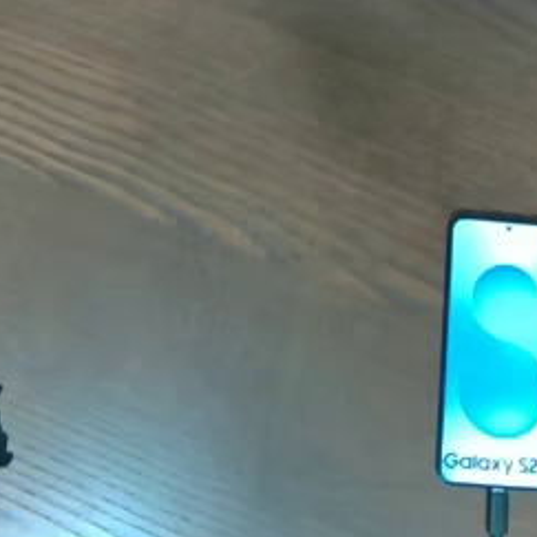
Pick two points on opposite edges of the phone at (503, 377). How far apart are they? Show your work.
Physical size ~ 16.0 cm
Opposite edges: (498, 485), (512, 216)
Size in the image = sqrt((512 - 498)**2 + (485 - 216)**2) = 269 px
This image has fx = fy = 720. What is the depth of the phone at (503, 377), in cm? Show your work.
Distance from the camera = focal length * physical size / size in the image = 720 * 16.0 / 269 = 42.8 cm
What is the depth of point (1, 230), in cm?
42.6
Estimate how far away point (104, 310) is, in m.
0.422
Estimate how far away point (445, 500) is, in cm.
41.9
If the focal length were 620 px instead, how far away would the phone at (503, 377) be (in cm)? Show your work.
Distance from the camera = focal length * physical size / size in the image = 620 * 16.0 / 269 = 36.9 cm
